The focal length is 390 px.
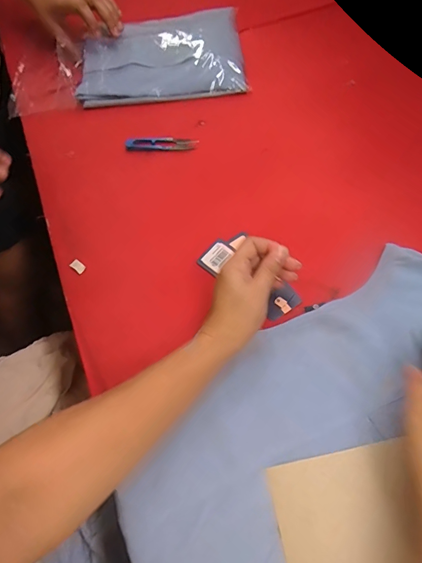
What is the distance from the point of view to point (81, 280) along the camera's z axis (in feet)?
1.63

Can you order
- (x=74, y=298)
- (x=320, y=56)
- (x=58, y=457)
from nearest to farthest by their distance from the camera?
(x=58, y=457), (x=74, y=298), (x=320, y=56)

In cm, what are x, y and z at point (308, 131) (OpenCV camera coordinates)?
(14.7, -22.5, 58.0)

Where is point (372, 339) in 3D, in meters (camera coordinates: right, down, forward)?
(0.177, 0.063, 0.419)

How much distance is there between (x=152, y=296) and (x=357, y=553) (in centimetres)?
34.1

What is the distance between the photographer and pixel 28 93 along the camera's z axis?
2.180ft

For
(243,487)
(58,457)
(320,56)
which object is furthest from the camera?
(320,56)

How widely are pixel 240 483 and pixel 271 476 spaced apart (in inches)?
1.15

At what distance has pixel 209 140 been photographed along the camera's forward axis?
58.8 centimetres

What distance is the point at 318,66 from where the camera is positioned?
63.1 cm

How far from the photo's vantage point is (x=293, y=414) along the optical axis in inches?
15.30

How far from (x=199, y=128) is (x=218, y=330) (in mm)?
364

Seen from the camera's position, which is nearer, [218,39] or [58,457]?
[58,457]

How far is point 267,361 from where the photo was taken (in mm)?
407

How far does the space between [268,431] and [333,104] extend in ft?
1.61

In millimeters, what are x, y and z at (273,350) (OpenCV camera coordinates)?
(66, 73, 411)

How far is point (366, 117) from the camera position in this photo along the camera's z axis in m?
0.58

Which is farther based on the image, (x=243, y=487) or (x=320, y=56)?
(x=320, y=56)

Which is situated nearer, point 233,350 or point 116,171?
point 233,350

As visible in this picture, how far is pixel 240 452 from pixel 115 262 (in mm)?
281

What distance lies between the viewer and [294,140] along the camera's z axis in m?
0.58

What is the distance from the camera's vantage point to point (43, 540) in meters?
0.28

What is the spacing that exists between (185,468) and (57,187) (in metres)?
0.40
